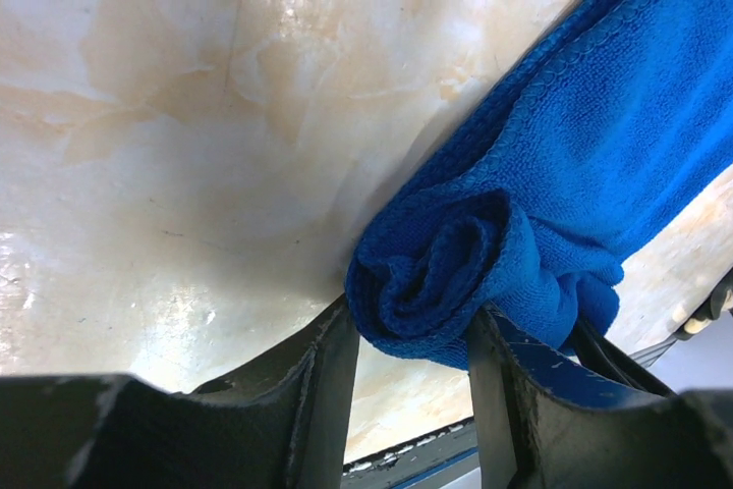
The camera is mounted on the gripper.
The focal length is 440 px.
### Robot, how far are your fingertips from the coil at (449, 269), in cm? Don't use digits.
Two centimetres.

